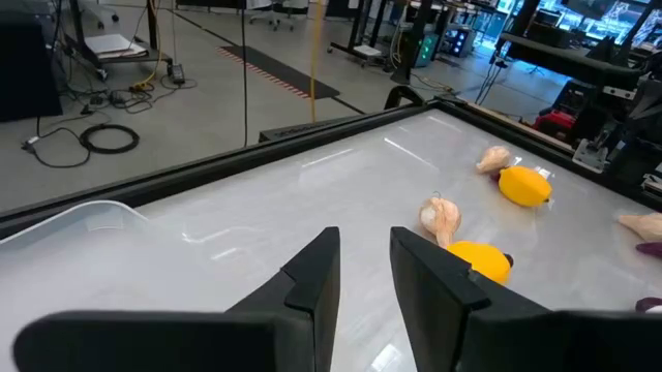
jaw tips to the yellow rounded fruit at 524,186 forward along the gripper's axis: 32.8 centimeters
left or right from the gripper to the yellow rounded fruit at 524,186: Right
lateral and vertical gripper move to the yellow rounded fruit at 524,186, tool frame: Right 24.6 centimeters; down 9.4 centimeters
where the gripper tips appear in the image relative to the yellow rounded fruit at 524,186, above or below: Below
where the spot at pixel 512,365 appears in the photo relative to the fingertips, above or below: Below
